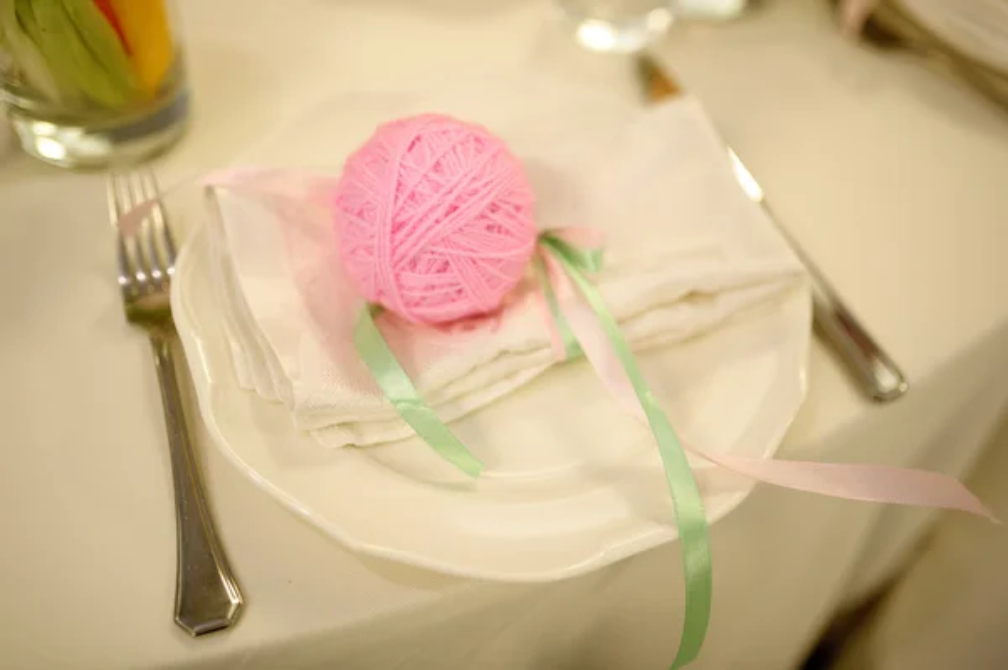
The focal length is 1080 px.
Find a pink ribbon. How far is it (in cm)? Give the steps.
Position in the image: (617, 376)
Edges: (207, 175), (993, 518)
Span in pixels = √((993 − 207)² + (518 − 175)²) = 858 px
True span ≈ 32.5 cm
Depth = focal length × true span ÷ span in pixels = 1080 × 32.5 ÷ 858 = 40.9 cm
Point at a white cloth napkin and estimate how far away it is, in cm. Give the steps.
Position in the image: (488, 361)
Edges: (231, 341), (755, 205)
Span in pixels = √((755 − 231)² + (341 − 205)²) = 541 px
True span ≈ 22.6 cm
Depth = focal length × true span ÷ span in pixels = 1080 × 22.6 ÷ 541 = 45.1 cm
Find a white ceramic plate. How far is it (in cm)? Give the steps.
Position in the image: (521, 429)
Edges: (178, 328), (773, 449)
Span in pixels = √((773 − 178)² + (449 − 328)²) = 607 px
True span ≈ 23.3 cm
Depth = focal length × true span ÷ span in pixels = 1080 × 23.3 ÷ 607 = 41.5 cm
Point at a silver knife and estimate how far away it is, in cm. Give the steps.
Position in the image: (825, 296)
Edges: (640, 54), (896, 397)
Span in pixels = √((896 − 640)² + (397 − 54)²) = 428 px
True span ≈ 18.3 cm
Depth = focal length × true span ÷ span in pixels = 1080 × 18.3 ÷ 428 = 46.2 cm
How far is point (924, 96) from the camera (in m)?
0.59
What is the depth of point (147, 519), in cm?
40.1
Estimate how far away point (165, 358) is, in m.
0.44
